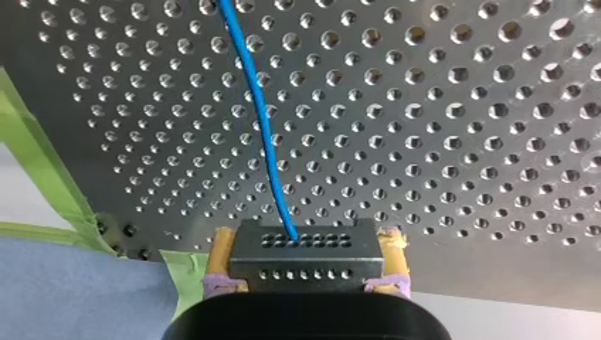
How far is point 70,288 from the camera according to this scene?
47.2 cm

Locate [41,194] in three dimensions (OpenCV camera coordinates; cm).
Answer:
(-22.1, 1.1, 36.4)

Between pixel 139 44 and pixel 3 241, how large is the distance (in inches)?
13.52

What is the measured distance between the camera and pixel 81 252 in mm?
429

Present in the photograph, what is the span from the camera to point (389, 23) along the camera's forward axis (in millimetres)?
197

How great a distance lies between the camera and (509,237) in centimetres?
26.5

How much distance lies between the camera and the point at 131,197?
0.331 metres

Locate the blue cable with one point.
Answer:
(262, 114)

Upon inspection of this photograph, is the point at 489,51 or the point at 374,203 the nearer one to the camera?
the point at 489,51

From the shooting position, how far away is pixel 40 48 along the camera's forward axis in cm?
25.6

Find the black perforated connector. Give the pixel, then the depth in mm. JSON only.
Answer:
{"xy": [301, 254], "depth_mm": 111}

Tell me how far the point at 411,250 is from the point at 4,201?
36.1 cm

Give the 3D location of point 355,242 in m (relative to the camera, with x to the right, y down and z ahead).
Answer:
(0.014, 0.016, 0.115)

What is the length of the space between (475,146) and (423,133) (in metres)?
0.028

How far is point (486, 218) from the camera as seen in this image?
0.851 ft

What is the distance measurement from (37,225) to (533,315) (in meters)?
0.436

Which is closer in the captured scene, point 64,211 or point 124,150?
point 124,150

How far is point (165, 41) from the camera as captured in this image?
0.232 m

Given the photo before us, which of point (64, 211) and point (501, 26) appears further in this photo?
point (64, 211)
